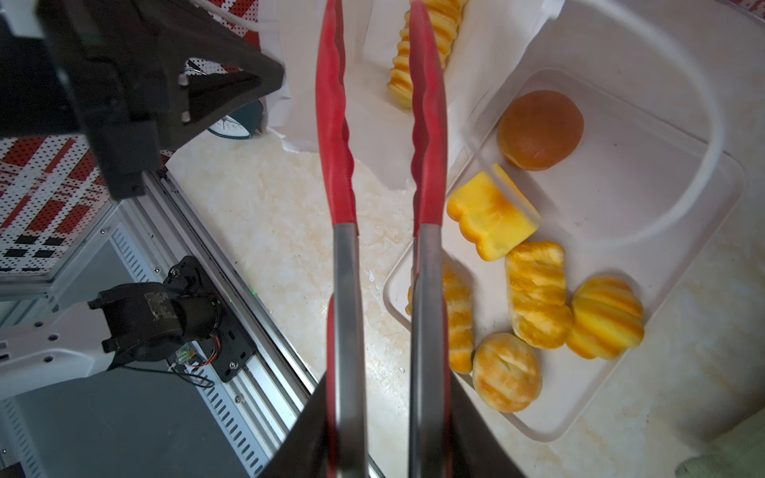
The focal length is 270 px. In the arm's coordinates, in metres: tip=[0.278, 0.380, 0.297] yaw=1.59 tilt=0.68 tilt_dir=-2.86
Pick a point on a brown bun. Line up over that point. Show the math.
Brown bun: pixel (540, 130)
Spot straight below the gripper: (386, 387)
Gap right in the image ≈ 0.139 m
Gap up in the image ≈ 0.206 m
Image right, in the arm's axes = (cos(yaw), sin(yaw)) = (cos(1.59), sin(1.59)) = (-0.019, 1.000)
Image up, in the arm's axes = (-sin(yaw), cos(yaw)) = (-1.000, -0.019)
Move = gap right * image right + gap up * image up = 0.139 * (-0.019, 1.000) + 0.206 * (-1.000, -0.019) = (-0.209, 0.135) m
New position = tip + move = (0.278, 0.380) + (-0.209, 0.135) = (0.069, 0.515) m
Length of the move = sqrt((-0.209)^2 + 0.135^2) = 0.249 m
Lined up before moving (within 0.02 m)? 0.249 >= 0.02, so no
